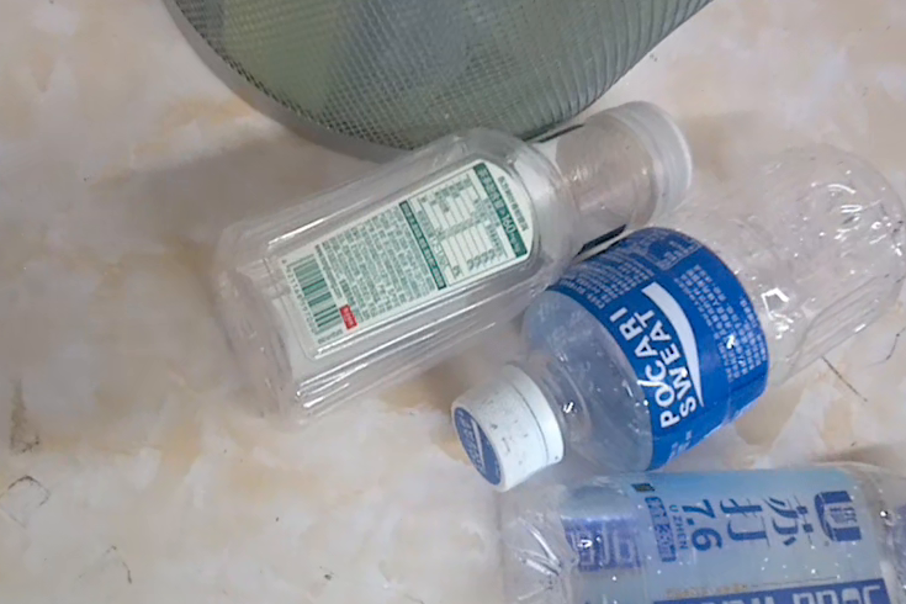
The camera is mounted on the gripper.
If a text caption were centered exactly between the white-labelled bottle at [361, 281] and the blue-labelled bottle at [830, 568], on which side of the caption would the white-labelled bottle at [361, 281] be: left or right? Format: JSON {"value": "left"}
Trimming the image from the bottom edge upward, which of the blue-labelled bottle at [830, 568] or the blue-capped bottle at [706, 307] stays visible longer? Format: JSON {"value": "the blue-capped bottle"}
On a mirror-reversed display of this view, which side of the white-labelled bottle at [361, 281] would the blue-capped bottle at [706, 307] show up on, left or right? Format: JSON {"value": "left"}
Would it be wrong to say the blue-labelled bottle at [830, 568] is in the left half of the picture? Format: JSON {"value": "yes"}
